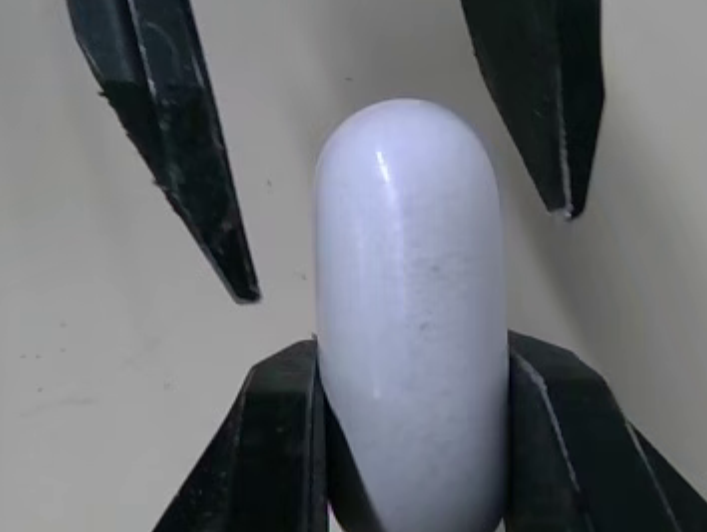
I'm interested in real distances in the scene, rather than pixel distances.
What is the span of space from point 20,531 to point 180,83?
145 millimetres

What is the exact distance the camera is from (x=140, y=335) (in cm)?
21.3

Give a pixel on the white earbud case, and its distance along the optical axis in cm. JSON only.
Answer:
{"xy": [404, 325], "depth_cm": 7.6}

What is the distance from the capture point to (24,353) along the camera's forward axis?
0.700 ft

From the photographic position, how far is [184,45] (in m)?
0.102

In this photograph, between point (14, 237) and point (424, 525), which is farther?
point (14, 237)

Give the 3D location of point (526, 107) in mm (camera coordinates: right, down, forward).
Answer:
(25, -23, 114)

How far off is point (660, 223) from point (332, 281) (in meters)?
0.164

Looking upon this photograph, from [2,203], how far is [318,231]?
0.592 ft

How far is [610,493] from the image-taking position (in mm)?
65

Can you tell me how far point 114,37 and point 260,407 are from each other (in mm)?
55

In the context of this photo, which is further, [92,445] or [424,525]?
[92,445]

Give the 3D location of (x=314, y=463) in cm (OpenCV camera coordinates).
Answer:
(-0.3, 1.7, 6.8)

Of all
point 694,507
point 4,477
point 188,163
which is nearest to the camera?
point 694,507

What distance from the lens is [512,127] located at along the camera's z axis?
0.118 metres

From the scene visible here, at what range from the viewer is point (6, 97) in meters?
0.247

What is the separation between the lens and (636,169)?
0.740ft

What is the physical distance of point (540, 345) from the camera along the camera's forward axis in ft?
0.275
